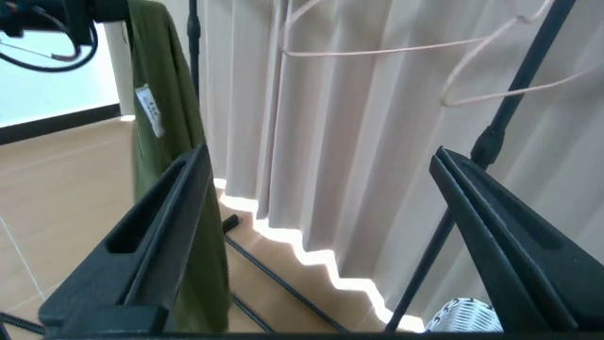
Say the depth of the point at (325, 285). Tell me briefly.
The estimated depth of the point at (325, 285) from the camera is 107.8cm.

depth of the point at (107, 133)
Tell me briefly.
Seen from the camera, the point at (107, 133) lies at a depth of 170.3cm.

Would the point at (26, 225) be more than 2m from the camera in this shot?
Nope.

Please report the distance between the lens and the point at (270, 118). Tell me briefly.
The z-distance from the camera to the point at (270, 118) is 104.6cm.

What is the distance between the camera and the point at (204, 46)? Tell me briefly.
In camera coordinates, the point at (204, 46) has a depth of 104.5cm.

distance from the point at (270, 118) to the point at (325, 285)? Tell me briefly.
The 3D distance between the point at (270, 118) and the point at (325, 285) comes to 60.9cm.

